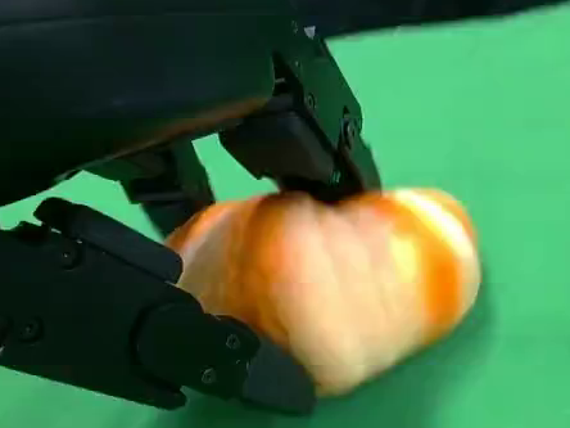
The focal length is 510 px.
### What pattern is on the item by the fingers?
Orange and cream bands

### From where this photo was taken, how far away is point x=379, y=205? [millimetres]
141 millimeters

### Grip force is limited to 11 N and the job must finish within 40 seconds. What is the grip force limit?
11 N

### Depth reading at the bread @ x=335, y=282? [millimetres]
127 millimeters

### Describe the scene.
Black mechanical fingers reach in from the left and close around a rounded orange and cream item that looks like a bread roll. It is over a plain green surface, and the picture is somewhat blurry.

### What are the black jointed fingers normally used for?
Gripping and holding objects

### From the camera's point of view, is point x=514, y=303 more than 200 millimeters away?
no

